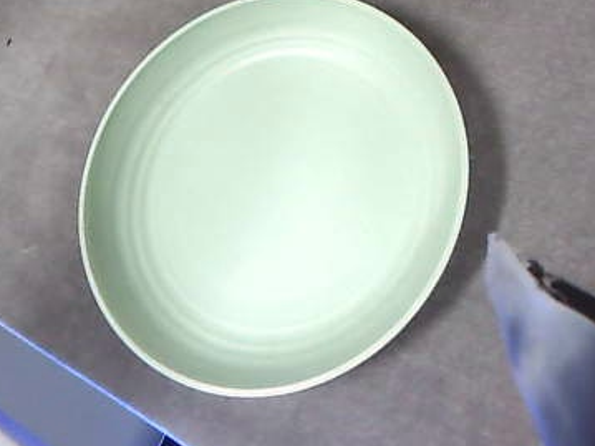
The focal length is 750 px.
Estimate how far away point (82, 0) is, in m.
0.487
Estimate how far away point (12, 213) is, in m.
0.447
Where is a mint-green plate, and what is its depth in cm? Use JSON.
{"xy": [272, 193], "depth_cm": 37.6}
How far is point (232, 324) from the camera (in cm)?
35.9
